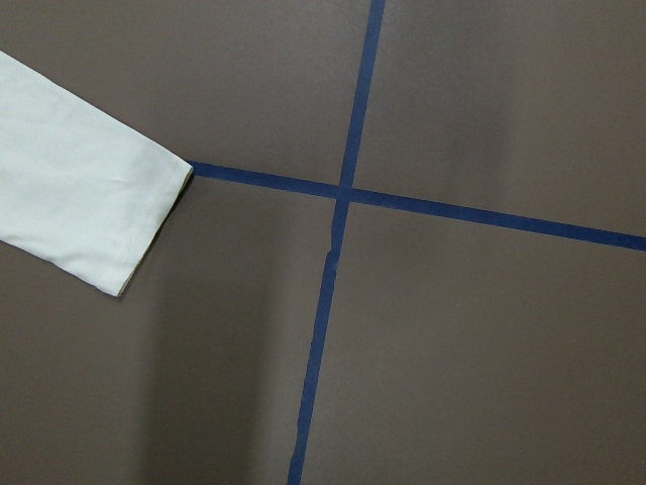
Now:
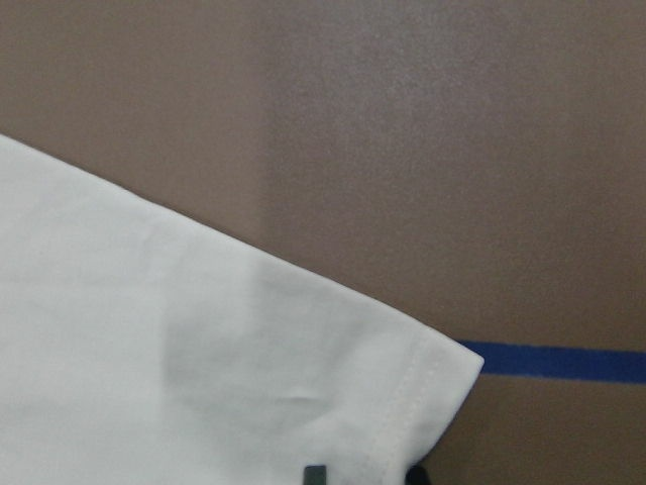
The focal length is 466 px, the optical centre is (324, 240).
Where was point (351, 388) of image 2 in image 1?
[139, 177]
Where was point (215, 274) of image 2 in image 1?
[85, 122]
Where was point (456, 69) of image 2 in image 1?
[204, 40]
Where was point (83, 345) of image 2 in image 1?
[22, 148]
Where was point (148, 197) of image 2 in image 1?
[57, 83]
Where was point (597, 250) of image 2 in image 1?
[252, 130]
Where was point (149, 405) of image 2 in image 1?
[51, 177]
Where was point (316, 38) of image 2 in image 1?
[142, 16]
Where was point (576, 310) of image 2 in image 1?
[239, 155]
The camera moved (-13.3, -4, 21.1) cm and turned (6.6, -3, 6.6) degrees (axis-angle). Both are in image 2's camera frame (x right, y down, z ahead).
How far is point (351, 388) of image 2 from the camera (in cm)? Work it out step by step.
Match in image 1: (139, 177)
Lens distortion: small
Without the rotation = (139, 177) rotated by (-6.6, 3, -6.6) degrees = (165, 251)
Parallax in x = 165 - 351 = -186 px
Pixels from centre = 165 - 324 = -159 px
Depth = (focal length × move right - pixels from centre × move ahead) / parallax = (466 × (-13.3) - (-159) × 21.1) / (-186) = (-6197.8 - (-3354.9)) / (-186) = -2842.9 / (-186) = 15.3 cm
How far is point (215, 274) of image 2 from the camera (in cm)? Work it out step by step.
Match in image 1: (85, 122)
Lens distortion: small
Without the rotation = (85, 122) rotated by (-6.6, 3, -6.6) degrees = (111, 205)
Parallax in x = 111 - 215 = -104 px
Pixels from centre = 111 - 324 = -213 px
Depth = (focal length × move right - pixels from centre × move ahead) / parallax = (466 × (-13.3) - (-213) × 21.1) / (-104) = (-6197.8 - (-4494.3)) / (-104) = -1703.5 / (-104) = 16.4 cm
